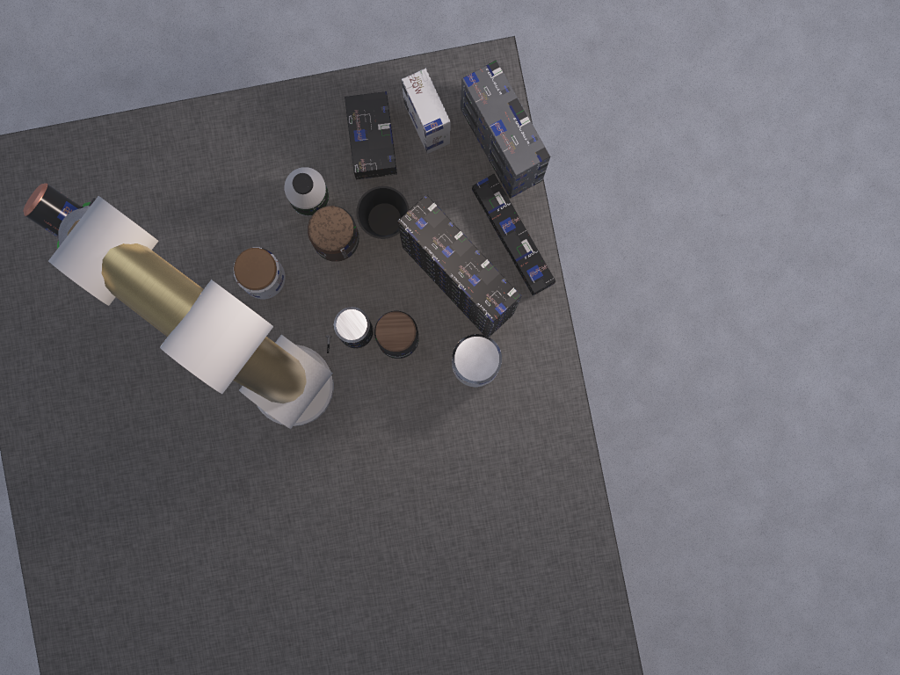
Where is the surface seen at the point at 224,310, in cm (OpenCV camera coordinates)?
(-26.6, -3.2, 217.4)

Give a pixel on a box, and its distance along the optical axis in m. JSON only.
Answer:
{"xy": [504, 129], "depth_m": 2.627}

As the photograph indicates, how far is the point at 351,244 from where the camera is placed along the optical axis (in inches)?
107.74

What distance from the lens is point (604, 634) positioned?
2.800 metres

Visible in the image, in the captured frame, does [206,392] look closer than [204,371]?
No

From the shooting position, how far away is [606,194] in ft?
11.823

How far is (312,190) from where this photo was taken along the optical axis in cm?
272.3

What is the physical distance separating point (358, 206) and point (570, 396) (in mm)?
436

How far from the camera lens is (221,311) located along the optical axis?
7.134 feet

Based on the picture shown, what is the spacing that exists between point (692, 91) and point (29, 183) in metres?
1.385

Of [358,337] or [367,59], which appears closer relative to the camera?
[358,337]

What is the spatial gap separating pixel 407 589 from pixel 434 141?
67.9cm

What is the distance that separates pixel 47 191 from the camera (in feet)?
8.116

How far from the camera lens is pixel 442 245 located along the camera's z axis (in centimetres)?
253.1

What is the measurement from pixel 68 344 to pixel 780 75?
1.556 meters

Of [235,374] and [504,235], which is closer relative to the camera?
[235,374]

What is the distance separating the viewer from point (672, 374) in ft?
11.743

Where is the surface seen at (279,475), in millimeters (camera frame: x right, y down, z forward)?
(-260, 210, 2816)
